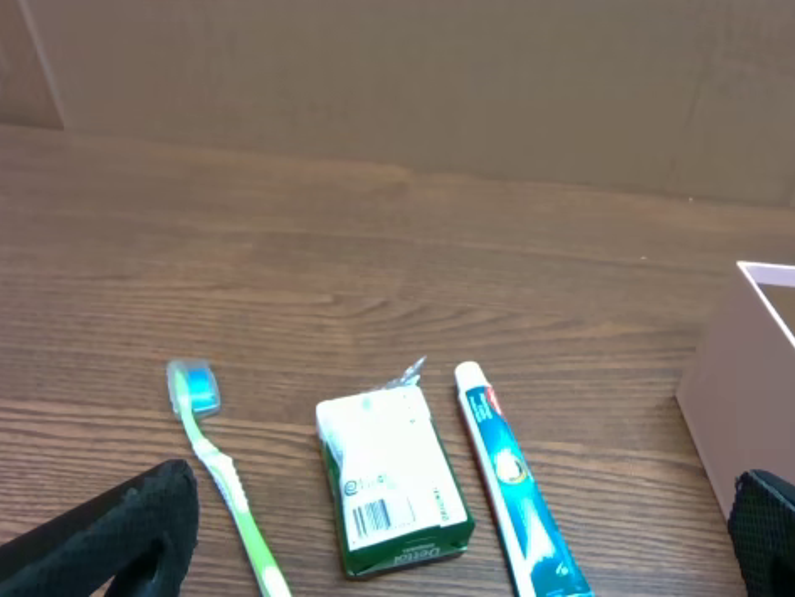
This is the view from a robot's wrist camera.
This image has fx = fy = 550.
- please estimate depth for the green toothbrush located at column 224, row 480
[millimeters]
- About 261 millimeters.
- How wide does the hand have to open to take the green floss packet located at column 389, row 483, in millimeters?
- About 54 millimeters.
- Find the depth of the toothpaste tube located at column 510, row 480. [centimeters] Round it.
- About 27 centimeters.
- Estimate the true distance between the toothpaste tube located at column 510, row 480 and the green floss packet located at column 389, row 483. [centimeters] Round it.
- About 6 centimeters.
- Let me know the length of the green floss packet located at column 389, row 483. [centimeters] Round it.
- About 9 centimeters.
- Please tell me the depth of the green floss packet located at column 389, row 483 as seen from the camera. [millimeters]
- About 243 millimeters.
